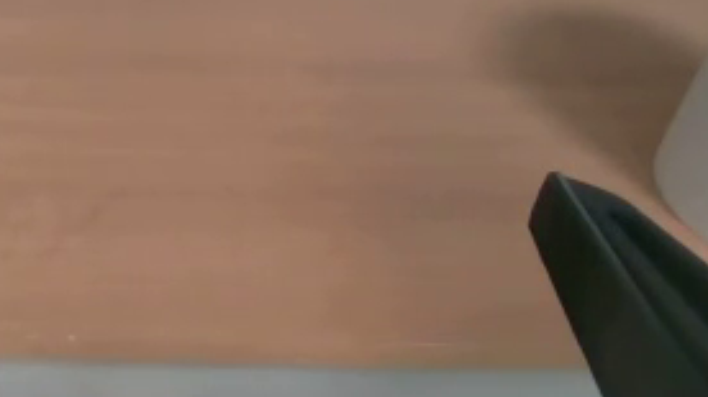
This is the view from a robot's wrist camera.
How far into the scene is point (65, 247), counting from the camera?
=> Maybe 40.2 centimetres.
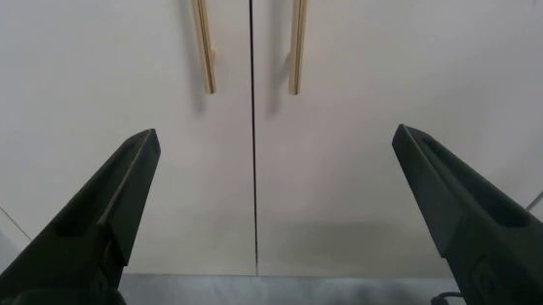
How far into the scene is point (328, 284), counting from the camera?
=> Maybe 71.7 centimetres.
